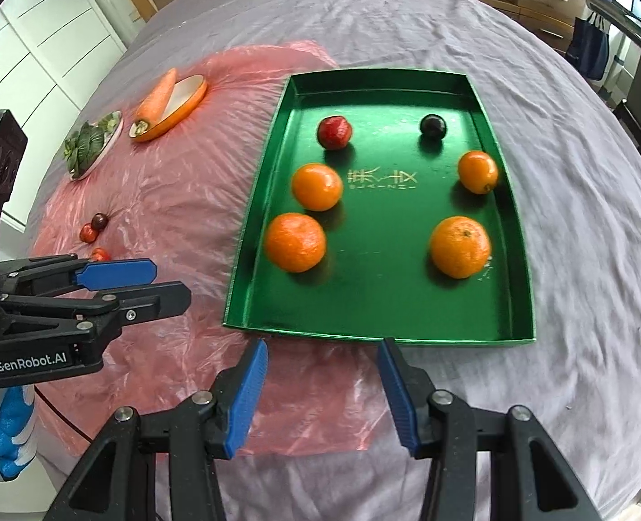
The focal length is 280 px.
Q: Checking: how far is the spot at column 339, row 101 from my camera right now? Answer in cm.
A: 29.4 cm.
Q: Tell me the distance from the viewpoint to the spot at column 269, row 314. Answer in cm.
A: 21.2 cm.
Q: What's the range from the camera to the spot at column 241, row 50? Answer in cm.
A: 35.3 cm.
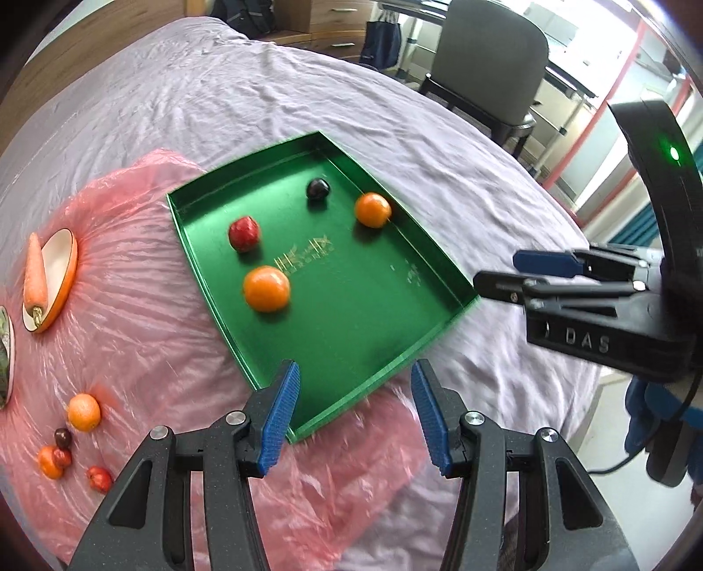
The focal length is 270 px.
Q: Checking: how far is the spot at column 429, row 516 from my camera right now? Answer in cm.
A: 18.4 cm.
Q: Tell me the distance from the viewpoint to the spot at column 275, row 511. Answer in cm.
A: 15.8 cm.
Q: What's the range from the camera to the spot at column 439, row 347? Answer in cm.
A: 25.1 cm.
